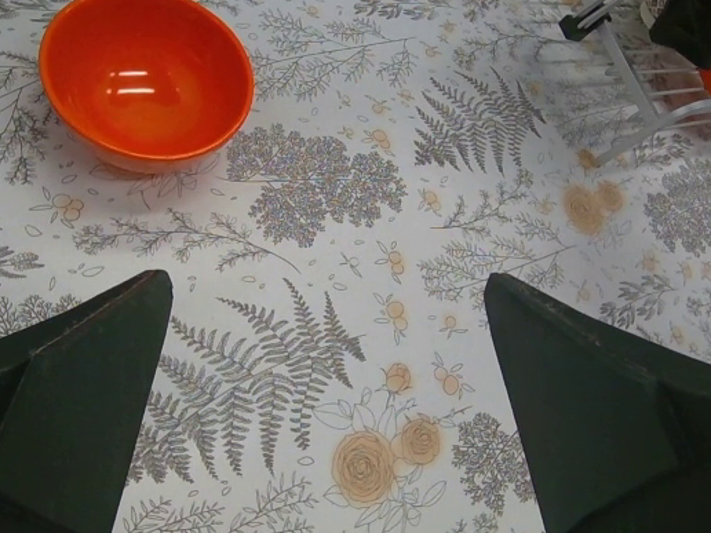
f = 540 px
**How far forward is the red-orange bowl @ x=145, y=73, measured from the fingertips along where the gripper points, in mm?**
Approx. 195mm.

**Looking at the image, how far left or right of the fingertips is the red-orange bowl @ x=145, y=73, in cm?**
11.4cm to the left.

